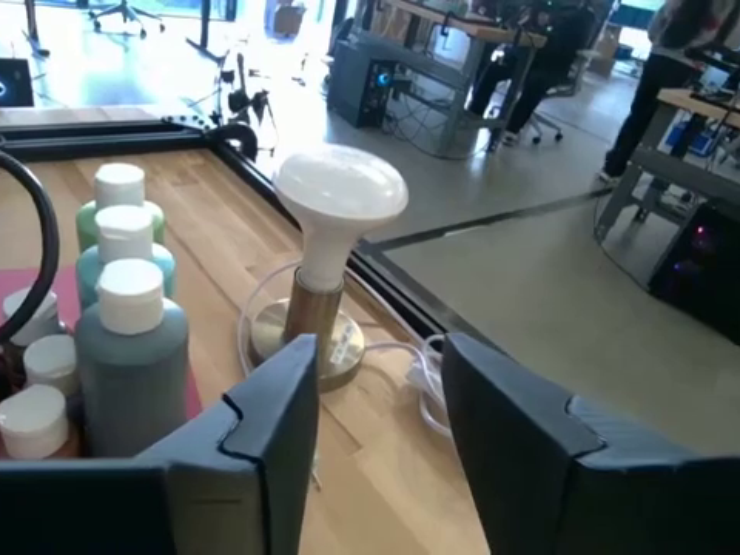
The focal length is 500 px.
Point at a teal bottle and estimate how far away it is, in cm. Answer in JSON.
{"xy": [125, 241], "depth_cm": 24.2}
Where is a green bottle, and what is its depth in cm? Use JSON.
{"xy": [119, 179], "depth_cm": 27.8}
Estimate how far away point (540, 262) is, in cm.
252.7
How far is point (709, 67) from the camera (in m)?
2.657
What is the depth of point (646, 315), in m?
2.298
